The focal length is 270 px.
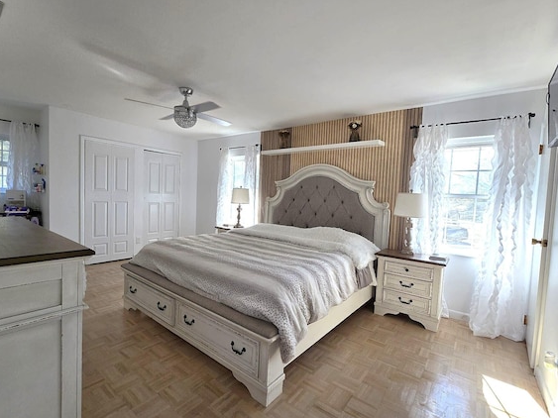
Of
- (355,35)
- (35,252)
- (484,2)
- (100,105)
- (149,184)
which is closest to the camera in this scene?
(35,252)

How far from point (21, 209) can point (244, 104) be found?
375cm

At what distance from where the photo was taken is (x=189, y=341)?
7.11 ft

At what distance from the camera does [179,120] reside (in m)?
2.83

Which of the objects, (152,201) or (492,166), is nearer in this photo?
(492,166)

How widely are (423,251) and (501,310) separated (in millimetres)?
874

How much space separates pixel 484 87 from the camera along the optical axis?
2701 millimetres

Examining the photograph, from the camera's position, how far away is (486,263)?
279 centimetres

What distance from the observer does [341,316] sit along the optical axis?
2555mm

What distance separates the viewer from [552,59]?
211 centimetres

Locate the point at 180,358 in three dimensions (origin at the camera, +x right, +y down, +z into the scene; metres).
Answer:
(-0.78, 1.18, 2.12)

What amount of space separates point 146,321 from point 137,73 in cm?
245

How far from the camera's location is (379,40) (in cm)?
196

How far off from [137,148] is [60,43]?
2.93 meters

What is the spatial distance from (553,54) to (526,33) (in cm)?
48

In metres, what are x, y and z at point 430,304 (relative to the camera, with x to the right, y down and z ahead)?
(1.54, 0.97, 2.72)

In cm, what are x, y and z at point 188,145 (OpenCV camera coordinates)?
(-193, -136, 583)

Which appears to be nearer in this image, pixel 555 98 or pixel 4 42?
pixel 555 98

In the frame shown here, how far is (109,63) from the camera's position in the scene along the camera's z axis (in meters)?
2.49

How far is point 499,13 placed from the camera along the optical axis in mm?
1628

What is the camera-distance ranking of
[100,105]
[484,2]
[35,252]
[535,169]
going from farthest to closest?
[100,105] > [535,169] > [484,2] > [35,252]

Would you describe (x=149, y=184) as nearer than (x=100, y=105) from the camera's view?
No

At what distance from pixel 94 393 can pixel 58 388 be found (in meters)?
0.70
